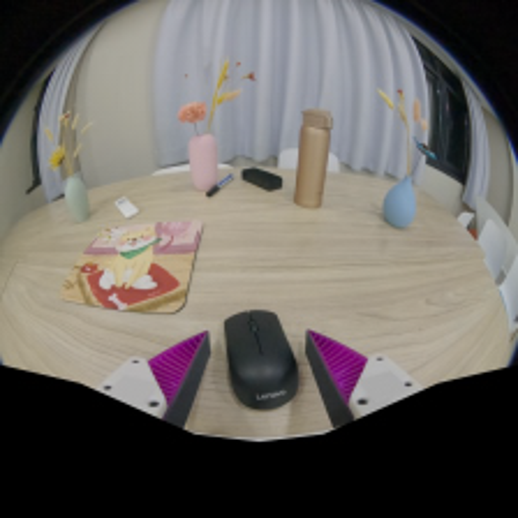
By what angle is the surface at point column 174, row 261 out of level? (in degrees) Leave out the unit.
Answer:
1
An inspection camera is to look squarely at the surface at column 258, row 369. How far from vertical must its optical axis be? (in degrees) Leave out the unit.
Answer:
7
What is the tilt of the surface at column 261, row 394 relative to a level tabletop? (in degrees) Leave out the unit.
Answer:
34
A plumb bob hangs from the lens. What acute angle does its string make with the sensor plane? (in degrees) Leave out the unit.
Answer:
41
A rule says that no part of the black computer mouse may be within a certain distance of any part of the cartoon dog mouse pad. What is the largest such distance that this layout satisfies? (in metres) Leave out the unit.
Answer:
0.067
